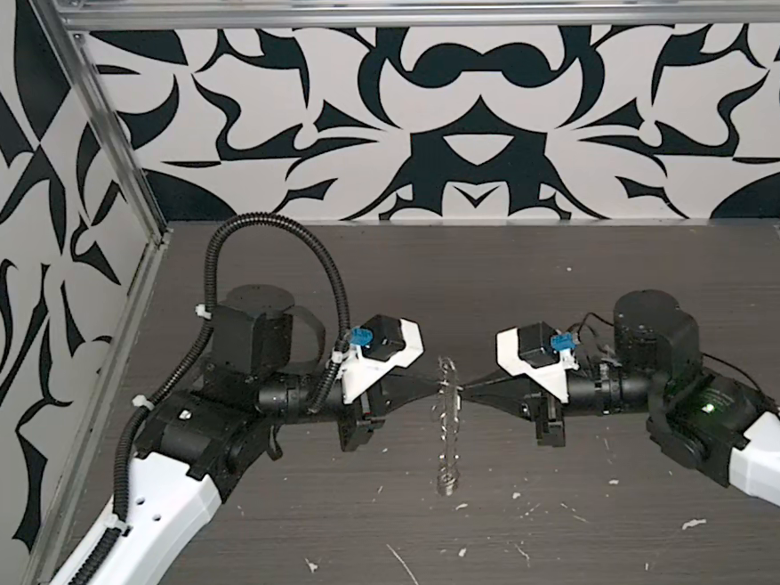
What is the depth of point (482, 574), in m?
0.852
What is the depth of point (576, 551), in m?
0.870
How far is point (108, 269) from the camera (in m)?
1.128
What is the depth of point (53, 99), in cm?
99.0
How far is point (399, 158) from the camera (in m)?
1.164
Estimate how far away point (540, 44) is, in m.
1.014
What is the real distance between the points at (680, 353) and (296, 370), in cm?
33.6
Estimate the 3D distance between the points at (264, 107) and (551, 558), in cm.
80.1
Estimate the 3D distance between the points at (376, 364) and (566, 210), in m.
0.773
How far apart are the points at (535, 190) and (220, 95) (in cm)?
55.5
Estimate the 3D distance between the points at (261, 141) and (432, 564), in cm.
72.7
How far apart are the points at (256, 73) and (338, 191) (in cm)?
26.0
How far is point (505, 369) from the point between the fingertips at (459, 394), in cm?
10.2
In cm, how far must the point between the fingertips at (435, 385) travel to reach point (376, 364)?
12.1
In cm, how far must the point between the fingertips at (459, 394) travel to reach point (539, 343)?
14.3
